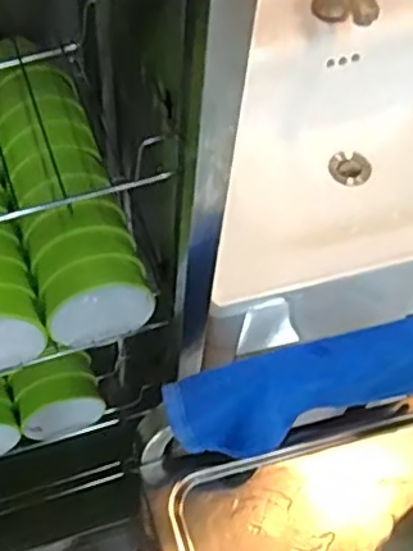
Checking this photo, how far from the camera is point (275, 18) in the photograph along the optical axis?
1012 millimetres

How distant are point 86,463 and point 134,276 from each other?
57.0 cm

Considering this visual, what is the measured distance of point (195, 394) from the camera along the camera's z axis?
633 millimetres

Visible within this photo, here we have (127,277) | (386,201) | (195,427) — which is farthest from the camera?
(386,201)

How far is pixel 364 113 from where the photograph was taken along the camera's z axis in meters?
1.066

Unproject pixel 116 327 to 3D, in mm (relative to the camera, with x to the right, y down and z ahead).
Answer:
(-92, 53, 733)

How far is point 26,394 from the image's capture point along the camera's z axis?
0.857 meters

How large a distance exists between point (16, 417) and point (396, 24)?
2.292 feet

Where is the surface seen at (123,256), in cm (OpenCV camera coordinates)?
(-8.0, -1.6, 71.1)

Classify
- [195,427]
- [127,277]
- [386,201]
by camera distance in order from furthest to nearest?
1. [386,201]
2. [127,277]
3. [195,427]

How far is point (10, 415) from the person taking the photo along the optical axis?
0.863m

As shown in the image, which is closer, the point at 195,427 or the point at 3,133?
the point at 195,427

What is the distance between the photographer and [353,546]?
0.689 metres

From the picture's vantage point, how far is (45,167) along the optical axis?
742 millimetres

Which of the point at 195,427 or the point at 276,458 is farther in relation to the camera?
the point at 276,458

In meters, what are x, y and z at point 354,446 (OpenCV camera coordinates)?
(0.154, 0.178, 0.748)

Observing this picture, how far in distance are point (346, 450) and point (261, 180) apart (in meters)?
0.475

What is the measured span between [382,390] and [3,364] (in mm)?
369

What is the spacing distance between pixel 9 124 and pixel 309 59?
1.474 feet

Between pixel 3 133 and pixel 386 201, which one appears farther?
pixel 386 201

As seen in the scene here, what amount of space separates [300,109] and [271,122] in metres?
0.042

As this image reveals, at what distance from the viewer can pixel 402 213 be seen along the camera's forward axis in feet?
3.504

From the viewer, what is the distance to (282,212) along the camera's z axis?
111.6 centimetres
